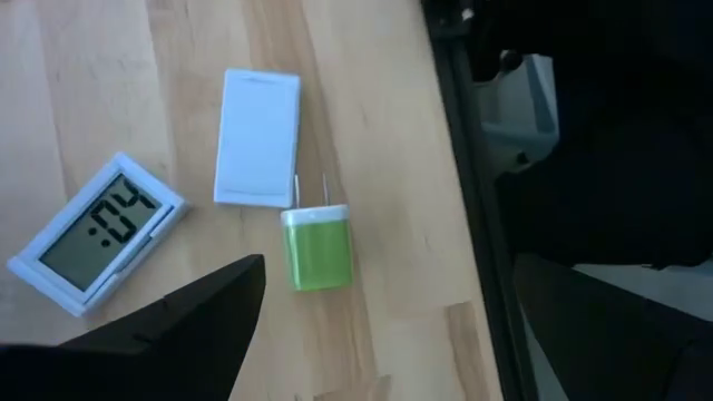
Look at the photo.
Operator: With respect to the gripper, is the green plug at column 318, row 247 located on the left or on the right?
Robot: My answer: left.
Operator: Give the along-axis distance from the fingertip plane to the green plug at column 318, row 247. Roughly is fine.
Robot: That'd be 0.04 m.
